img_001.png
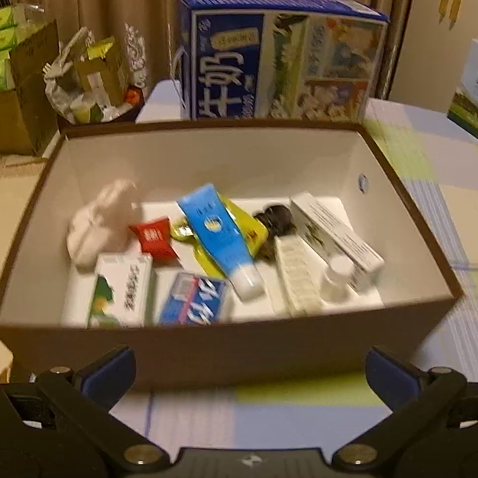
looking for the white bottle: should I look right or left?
right
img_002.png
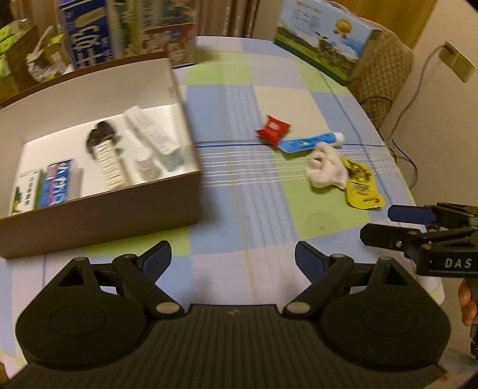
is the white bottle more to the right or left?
left
